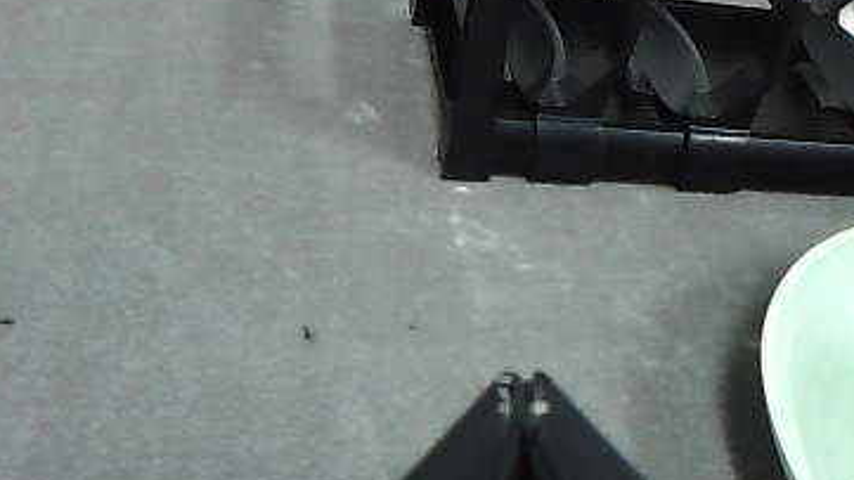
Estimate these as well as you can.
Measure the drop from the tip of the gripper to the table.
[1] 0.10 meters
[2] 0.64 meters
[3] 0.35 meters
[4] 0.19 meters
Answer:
1
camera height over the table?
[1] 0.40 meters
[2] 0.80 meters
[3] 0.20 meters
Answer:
3
